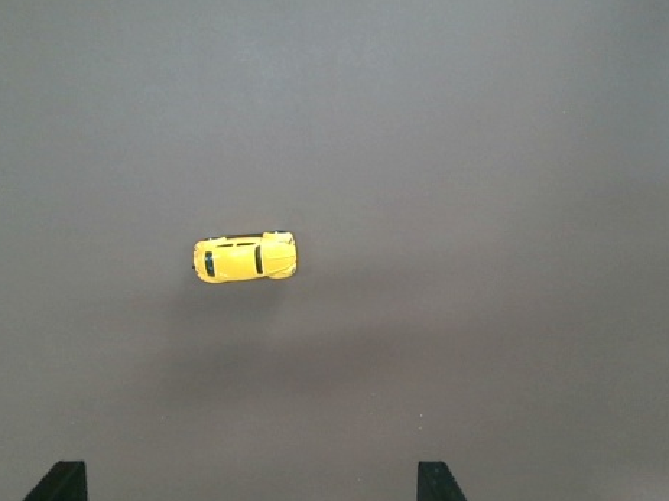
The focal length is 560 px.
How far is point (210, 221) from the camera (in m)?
0.585
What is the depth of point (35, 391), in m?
0.622
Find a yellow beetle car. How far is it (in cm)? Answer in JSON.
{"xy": [224, 259], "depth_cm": 55.8}
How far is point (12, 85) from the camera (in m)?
0.559
